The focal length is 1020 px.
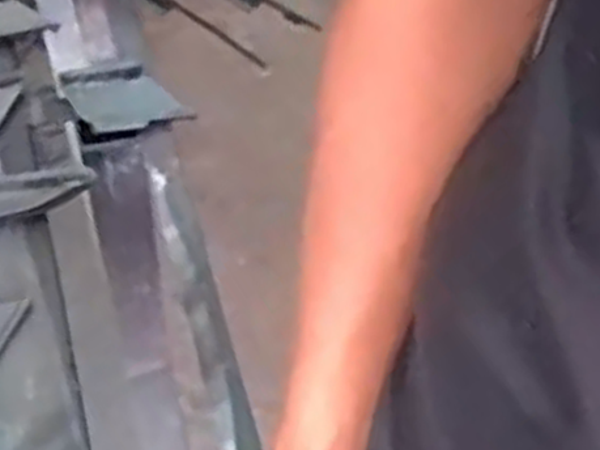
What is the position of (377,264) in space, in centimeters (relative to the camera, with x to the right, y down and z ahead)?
(3.2, 1.7, 44.2)

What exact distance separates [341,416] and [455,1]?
0.172 m

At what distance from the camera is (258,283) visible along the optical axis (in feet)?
5.504

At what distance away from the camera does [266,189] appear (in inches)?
67.95

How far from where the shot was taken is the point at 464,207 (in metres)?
0.410

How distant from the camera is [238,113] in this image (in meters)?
1.702

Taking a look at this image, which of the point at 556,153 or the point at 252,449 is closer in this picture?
the point at 556,153

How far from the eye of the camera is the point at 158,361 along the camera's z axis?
3.388 ft

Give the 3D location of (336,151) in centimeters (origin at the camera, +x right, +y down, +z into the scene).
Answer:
(1.4, -3.0, 43.7)

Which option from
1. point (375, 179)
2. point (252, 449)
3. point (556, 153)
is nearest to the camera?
point (556, 153)

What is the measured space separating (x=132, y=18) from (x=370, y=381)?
0.642 m

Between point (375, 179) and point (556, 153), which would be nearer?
point (556, 153)

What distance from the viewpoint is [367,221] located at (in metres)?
0.442

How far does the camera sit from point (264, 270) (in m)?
1.685

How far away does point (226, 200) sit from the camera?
5.492ft

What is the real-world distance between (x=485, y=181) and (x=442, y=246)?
0.095 feet

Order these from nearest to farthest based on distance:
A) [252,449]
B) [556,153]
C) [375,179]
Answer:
[556,153] → [375,179] → [252,449]

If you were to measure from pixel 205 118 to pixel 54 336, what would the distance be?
1006 mm

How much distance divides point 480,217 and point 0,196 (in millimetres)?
426

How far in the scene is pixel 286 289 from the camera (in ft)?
5.582

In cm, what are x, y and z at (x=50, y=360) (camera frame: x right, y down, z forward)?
(-16.3, 8.8, 65.3)

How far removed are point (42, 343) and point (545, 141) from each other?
426 mm
